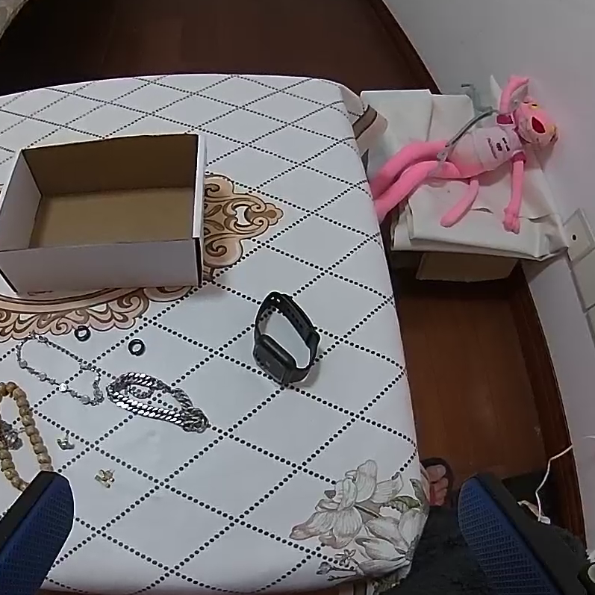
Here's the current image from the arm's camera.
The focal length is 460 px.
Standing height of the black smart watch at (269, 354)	3 centimeters
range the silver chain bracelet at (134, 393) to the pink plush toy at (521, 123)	80 centimeters
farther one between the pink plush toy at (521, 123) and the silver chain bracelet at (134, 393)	The pink plush toy
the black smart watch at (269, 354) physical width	6 centimeters
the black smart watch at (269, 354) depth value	35 centimeters
